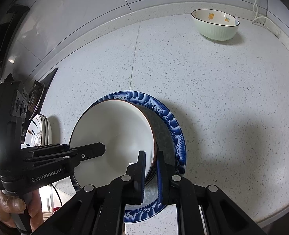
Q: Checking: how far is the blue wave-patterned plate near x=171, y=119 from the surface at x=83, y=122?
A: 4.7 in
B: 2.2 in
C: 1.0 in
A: A
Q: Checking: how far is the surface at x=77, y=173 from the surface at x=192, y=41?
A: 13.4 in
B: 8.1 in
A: A
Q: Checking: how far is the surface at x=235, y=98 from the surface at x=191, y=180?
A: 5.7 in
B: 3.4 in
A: A
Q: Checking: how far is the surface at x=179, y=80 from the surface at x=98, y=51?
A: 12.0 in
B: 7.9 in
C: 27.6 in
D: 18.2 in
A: A
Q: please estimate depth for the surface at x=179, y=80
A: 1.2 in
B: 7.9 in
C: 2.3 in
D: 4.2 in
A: B
